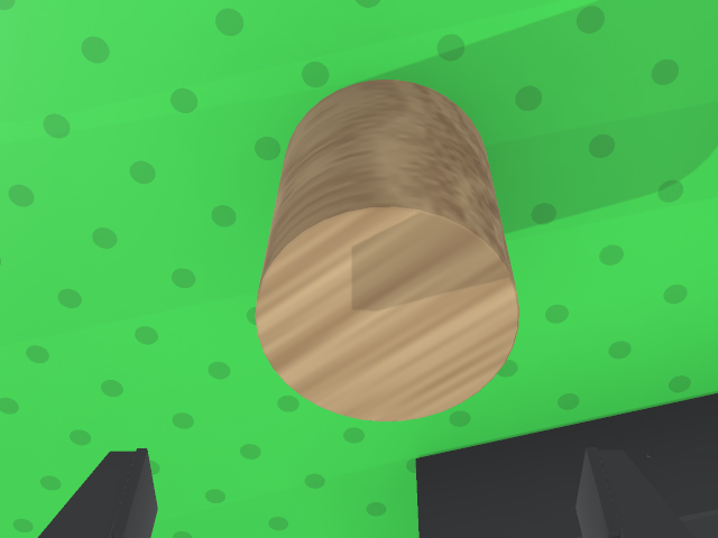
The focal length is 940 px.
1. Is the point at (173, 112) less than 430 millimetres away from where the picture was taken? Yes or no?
Yes.
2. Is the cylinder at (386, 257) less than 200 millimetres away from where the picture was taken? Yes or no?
Yes.
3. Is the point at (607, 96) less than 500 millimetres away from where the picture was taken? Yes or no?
Yes.
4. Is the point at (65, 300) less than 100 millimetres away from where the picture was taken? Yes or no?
No.
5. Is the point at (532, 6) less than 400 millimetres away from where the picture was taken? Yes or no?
Yes.
